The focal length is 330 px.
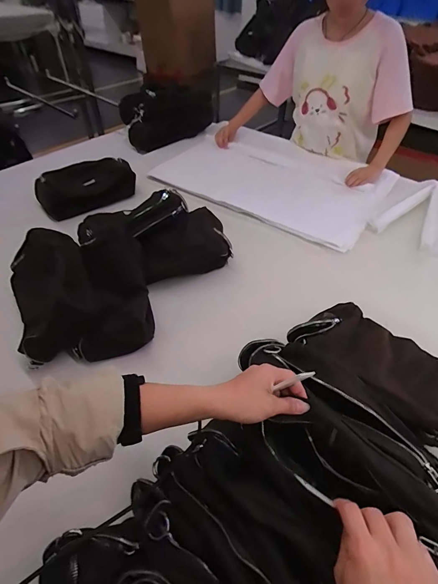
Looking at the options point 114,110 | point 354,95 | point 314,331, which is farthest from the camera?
point 114,110

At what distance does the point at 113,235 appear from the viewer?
29.85 inches

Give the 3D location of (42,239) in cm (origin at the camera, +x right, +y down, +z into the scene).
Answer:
(-38.1, -11.3, 70.6)

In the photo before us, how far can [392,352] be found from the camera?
0.575 metres

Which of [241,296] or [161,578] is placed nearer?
[161,578]

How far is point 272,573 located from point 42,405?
295mm

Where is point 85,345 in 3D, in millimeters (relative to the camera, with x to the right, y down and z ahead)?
(-257, 103, 627)

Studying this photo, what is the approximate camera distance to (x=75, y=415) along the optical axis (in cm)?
31.9

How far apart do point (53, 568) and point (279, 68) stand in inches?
60.81

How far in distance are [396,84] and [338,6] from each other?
308 millimetres

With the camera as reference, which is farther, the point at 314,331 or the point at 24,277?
the point at 24,277

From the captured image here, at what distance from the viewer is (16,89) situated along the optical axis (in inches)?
88.09

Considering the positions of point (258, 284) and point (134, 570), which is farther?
point (258, 284)

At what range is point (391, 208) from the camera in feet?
3.311

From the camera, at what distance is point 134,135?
1388 millimetres

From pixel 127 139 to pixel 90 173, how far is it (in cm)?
48.1

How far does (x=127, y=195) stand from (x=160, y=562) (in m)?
0.945

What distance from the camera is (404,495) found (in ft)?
1.163

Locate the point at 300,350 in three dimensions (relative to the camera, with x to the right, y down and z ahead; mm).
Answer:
(122, 88, 490)

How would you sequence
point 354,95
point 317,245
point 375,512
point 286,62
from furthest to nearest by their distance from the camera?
1. point 286,62
2. point 354,95
3. point 317,245
4. point 375,512

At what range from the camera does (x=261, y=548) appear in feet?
1.156

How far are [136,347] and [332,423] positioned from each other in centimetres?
39.4

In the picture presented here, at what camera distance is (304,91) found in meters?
1.190
